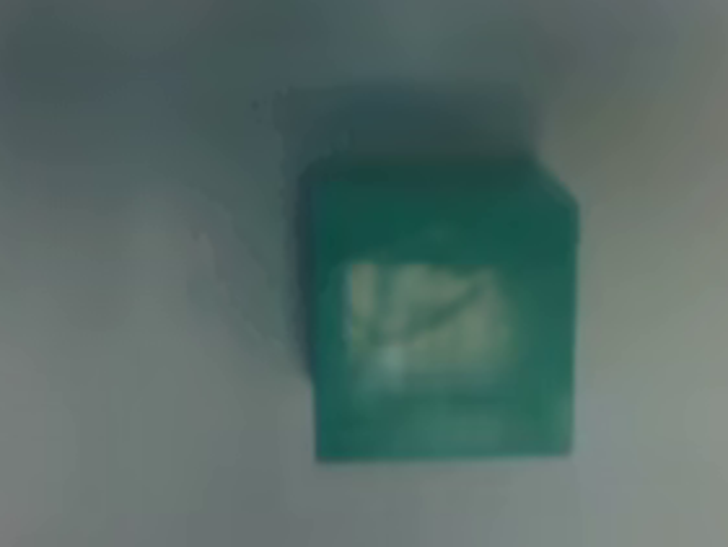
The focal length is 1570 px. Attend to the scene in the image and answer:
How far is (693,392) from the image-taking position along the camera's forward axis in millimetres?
253

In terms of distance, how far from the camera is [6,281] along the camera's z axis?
24.1 cm

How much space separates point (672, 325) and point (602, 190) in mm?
25

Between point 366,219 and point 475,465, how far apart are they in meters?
0.048

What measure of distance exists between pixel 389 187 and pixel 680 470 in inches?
2.73

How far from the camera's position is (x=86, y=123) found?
9.40 inches

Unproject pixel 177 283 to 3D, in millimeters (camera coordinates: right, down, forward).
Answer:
(-29, 2, 243)

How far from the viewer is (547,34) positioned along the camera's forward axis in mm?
243

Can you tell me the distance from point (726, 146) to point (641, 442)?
4.9cm

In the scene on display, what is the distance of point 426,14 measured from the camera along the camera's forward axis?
0.789ft

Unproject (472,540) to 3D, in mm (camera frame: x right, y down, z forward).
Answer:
(18, 43, 253)

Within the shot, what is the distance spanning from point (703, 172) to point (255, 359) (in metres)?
0.076

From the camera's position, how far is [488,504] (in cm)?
25.2

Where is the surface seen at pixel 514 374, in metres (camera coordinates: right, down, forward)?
(0.022, 0.015, 0.234)

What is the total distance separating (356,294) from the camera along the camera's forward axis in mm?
230

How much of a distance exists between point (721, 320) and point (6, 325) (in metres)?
0.112

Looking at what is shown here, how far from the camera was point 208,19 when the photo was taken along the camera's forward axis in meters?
0.238

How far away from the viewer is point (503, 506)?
253mm
